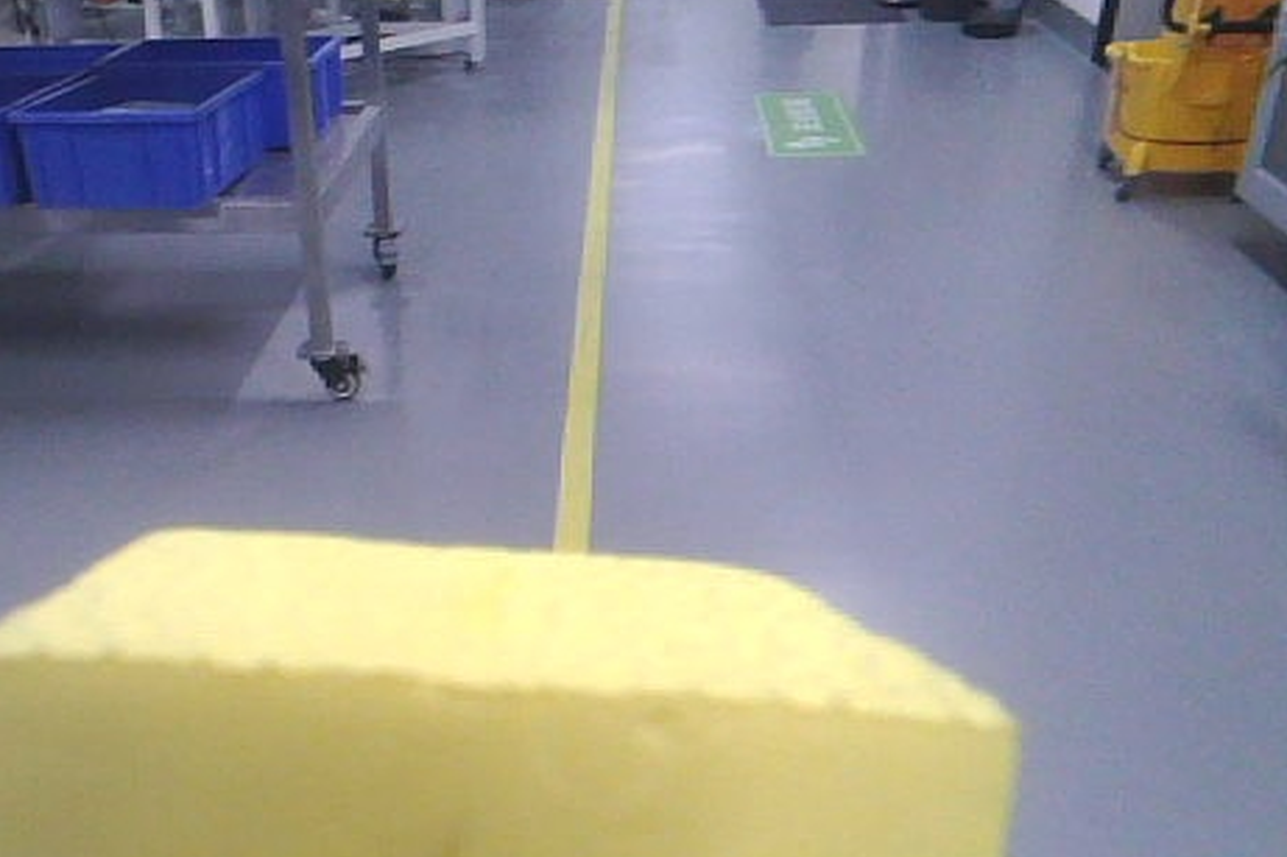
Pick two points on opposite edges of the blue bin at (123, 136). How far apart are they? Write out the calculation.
True size: about 48.4 cm
Opposite edges: (20, 136), (261, 136)
Apparent size = 261 - 20 = 241 px
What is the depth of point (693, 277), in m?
3.27
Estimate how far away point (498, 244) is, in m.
3.57
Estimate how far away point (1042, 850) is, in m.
1.58
